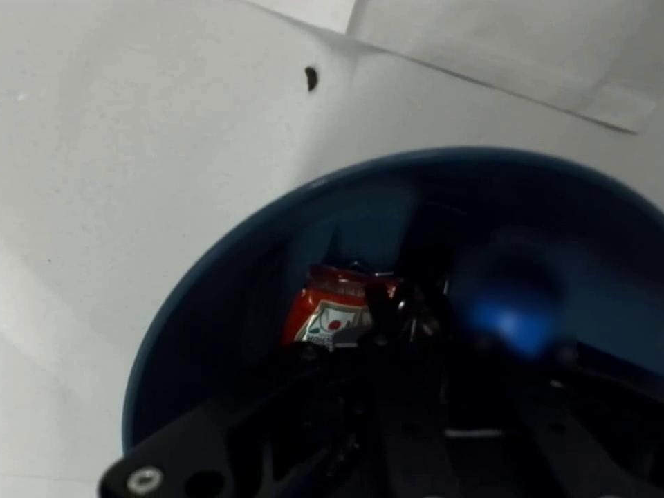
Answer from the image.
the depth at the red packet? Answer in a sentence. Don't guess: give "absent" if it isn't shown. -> The image puts the red packet at a depth of 0.175 m.
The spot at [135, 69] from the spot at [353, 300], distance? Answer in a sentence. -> In the real scene, the spot at [135, 69] and the spot at [353, 300] are separated by 0.102 m, point to point.
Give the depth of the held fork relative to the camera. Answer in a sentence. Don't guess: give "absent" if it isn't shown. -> absent
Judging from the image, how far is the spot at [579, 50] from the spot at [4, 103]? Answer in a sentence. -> The spot at [579, 50] and the spot at [4, 103] are 0.185 m apart.
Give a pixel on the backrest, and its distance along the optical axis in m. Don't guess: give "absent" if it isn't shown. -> absent
